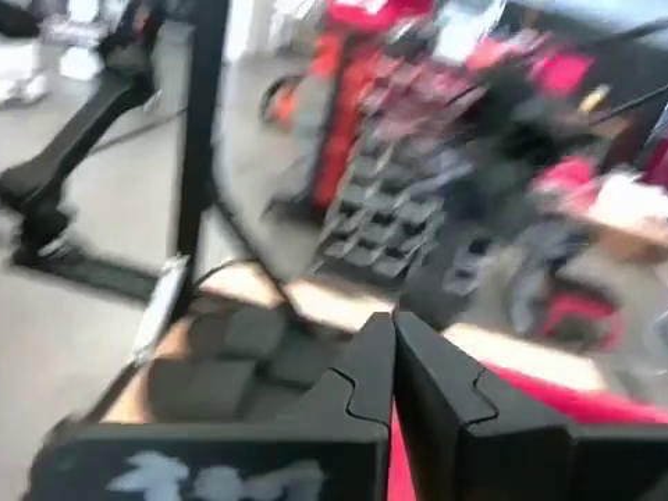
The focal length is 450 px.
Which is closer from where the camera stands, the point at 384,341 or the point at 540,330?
the point at 384,341

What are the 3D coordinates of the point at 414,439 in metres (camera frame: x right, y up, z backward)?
(0.015, -0.035, -0.082)

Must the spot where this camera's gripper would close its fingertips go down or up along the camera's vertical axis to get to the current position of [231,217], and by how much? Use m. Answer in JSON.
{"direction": "up", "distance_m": 0.064}

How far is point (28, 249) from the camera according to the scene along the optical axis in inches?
27.28

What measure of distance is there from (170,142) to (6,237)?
163.9cm

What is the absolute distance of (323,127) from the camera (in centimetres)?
253.2

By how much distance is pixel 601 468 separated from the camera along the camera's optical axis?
34mm

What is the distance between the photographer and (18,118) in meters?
3.285

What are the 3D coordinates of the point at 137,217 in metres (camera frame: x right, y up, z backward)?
(-1.103, 0.183, -2.542)

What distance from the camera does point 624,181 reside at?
2.445 m

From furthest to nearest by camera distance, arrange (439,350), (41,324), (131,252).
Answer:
(131,252) → (41,324) → (439,350)

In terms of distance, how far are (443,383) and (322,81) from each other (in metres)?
2.590

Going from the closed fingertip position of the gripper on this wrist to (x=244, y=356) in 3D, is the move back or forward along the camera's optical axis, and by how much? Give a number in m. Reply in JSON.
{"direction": "forward", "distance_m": 0.475}

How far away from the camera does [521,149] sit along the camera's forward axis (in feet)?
1.216

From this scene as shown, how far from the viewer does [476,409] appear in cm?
5.9

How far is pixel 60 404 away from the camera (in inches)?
56.88

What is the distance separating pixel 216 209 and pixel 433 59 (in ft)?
5.527

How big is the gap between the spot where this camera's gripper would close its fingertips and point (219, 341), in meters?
0.524

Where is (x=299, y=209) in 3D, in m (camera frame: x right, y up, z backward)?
(-0.211, 0.256, -2.820)

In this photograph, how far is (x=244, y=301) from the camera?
0.742 meters

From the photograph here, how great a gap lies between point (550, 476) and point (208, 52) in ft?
1.901

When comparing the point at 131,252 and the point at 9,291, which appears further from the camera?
the point at 131,252

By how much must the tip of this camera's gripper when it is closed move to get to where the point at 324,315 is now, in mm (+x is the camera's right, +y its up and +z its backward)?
(-28, -93, -670)

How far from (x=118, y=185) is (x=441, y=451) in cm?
308.4

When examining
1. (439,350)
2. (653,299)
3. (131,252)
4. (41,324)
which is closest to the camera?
(439,350)

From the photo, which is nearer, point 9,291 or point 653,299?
point 9,291

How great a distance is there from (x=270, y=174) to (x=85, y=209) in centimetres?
134.2
